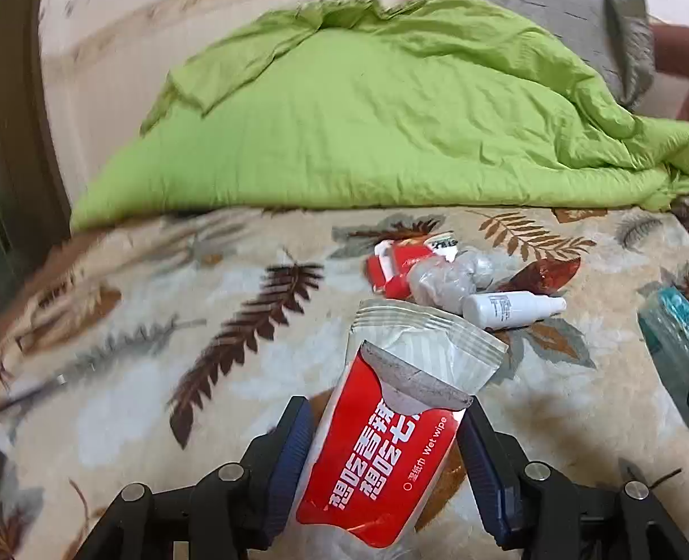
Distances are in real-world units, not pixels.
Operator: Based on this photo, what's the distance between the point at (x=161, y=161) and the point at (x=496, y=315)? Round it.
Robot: approximately 56 cm
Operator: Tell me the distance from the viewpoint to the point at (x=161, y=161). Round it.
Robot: approximately 51 cm
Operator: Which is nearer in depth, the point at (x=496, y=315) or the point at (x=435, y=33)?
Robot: the point at (x=496, y=315)
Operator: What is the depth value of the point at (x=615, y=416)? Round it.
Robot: approximately 17 cm
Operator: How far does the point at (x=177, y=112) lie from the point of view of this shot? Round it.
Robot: approximately 56 cm
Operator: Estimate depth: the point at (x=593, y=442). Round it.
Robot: approximately 16 cm
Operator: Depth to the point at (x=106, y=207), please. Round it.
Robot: approximately 53 cm
